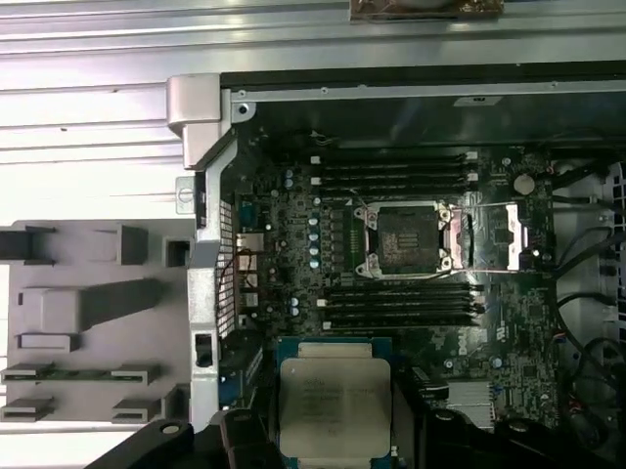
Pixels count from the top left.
farther from viewpoint the cpu at x=333, y=401 vs the socket at x=405, y=240:
socket
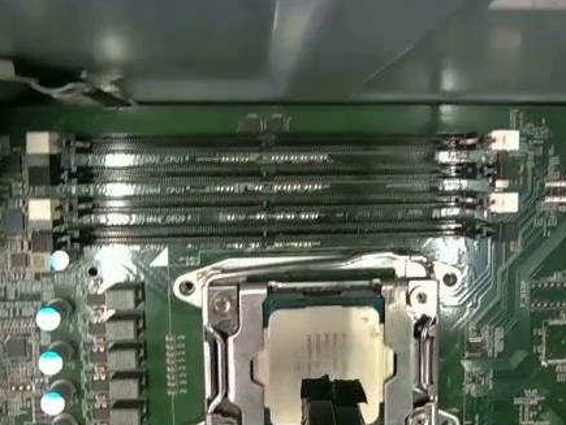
farther from viewpoint pixel x=448, y=361 vs pixel x=39, y=196:
pixel x=448, y=361
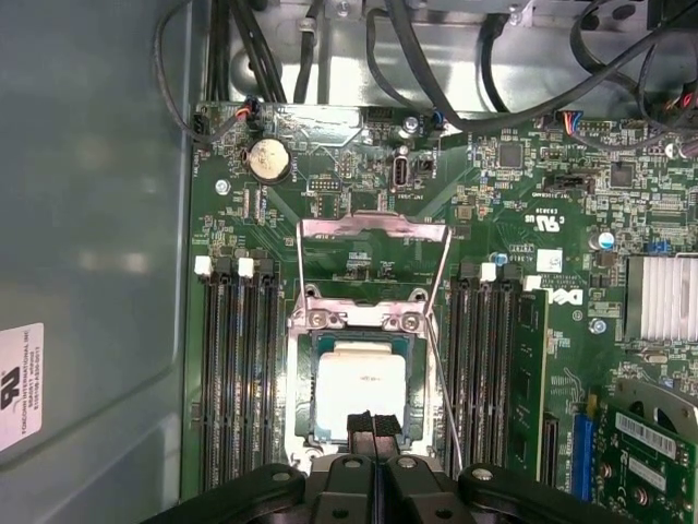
farther from viewpoint pixel x=349, y=87 vs pixel x=25, y=376:
pixel x=349, y=87
